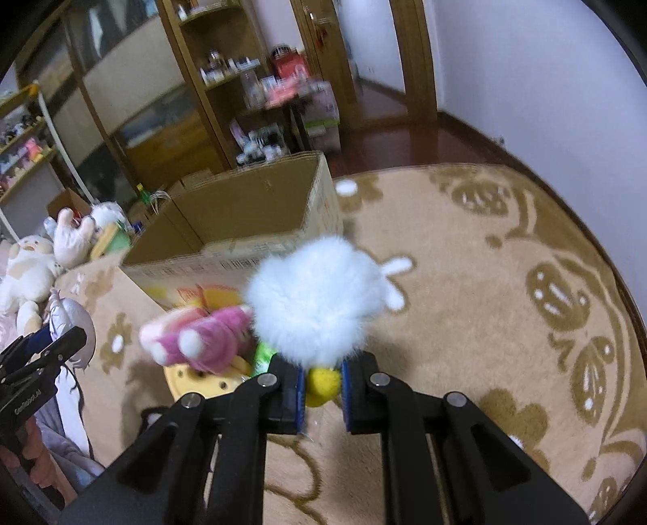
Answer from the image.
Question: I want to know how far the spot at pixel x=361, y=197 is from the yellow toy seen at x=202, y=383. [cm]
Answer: Approximately 31.7 cm.

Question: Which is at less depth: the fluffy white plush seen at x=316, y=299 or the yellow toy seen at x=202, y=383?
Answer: The fluffy white plush is in front.

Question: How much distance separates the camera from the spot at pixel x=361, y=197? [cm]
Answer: About 35.9 cm.

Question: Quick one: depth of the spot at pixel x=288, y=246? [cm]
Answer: About 17.0 cm from the camera.

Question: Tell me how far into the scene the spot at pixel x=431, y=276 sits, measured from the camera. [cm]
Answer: Approximately 24.1 cm.

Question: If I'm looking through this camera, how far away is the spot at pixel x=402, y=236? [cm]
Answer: Maybe 28.9 cm.

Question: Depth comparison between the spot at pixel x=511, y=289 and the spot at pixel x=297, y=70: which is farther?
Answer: It would be the spot at pixel x=297, y=70.

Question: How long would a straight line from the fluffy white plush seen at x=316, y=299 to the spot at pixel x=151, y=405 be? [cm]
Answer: About 29.1 cm, straight-line.

